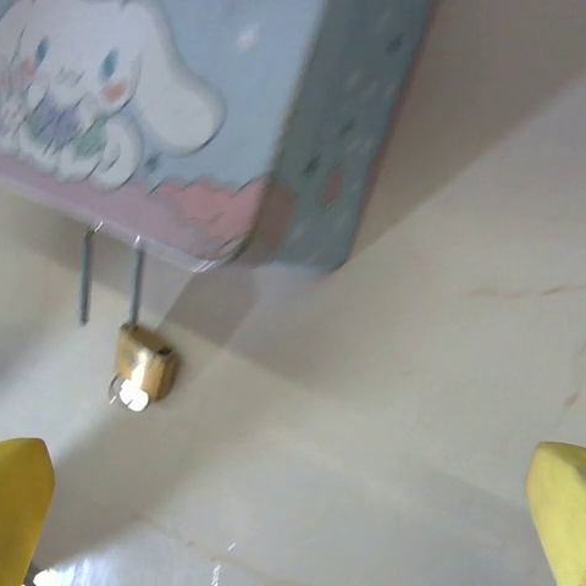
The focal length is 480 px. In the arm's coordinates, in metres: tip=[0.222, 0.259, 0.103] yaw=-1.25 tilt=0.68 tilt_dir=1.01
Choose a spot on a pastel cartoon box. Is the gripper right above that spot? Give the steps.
Pastel cartoon box: at (214, 128)
Going straight down, the gripper lands at: (402, 395)
Gap right in the image ≈ -0.030 m
Gap up in the image ≈ 0.077 m
Image right, in the arm's axes = (cos(yaw), sin(yaw)) = (cos(-1.25), sin(-1.25)) = (0.315, -0.949)
Image up, in the arm's axes = (-sin(yaw), cos(yaw)) = (0.949, 0.315)
Move = gap right × image right + gap up × image up = -0.030 × (0.315, -0.949) + 0.077 × (0.949, 0.315) = (0.064, 0.053) m
Goal = tip + move = (0.222, 0.259) + (0.064, 0.053) = (0.286, 0.312) m
Distance to move = √(0.064² + 0.053²) = 0.083 m
Lined up (within 0.02 m)? 0.083 ≥ 0.02, so no
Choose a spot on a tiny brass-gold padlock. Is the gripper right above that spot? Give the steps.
Tiny brass-gold padlock: at (145, 363)
Going straight down, the gripper lands at: (402, 395)
Gap right in the image ≈ -0.109 m
Gap up in the image ≈ 0.007 m
Image right, in the arm's axes = (cos(yaw), sin(yaw)) = (cos(-1.25), sin(-1.25)) = (0.315, -0.949)
Image up, in the arm's axes = (-sin(yaw), cos(yaw)) = (0.949, 0.315)
Move = gap right × image right + gap up × image up = -0.109 × (0.315, -0.949) + 0.007 × (0.949, 0.315) = (-0.028, 0.106) m
Goal = tip + move = (0.222, 0.259) + (-0.028, 0.106) = (0.194, 0.365) m
Distance to move = √((-0.028)² + 0.106²) = 0.110 m
Lined up (within 0.02 m)? 0.110 ≥ 0.02, so no
